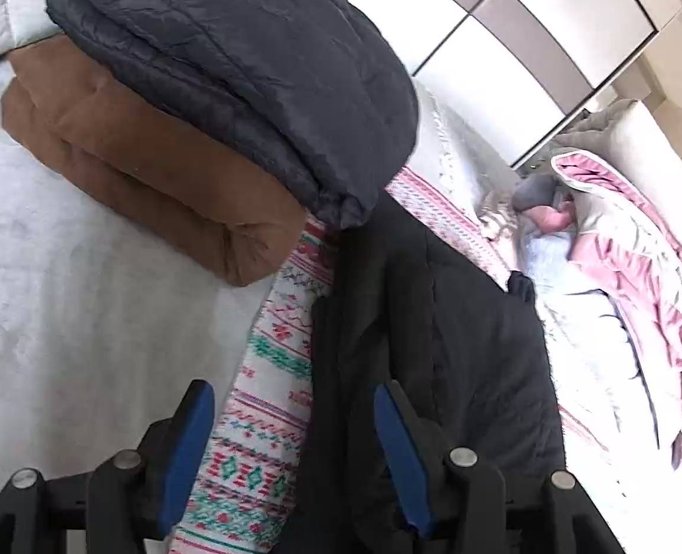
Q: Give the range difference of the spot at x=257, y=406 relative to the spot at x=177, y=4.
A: It's 6.9 cm deeper.
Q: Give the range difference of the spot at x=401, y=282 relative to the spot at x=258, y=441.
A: It's 8.2 cm deeper.
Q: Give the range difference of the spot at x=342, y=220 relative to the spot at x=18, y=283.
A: It's 9.3 cm deeper.
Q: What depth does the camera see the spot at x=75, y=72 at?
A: 15.7 cm or so.
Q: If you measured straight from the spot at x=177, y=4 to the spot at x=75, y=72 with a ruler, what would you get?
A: Roughly 8.4 cm in a straight line.
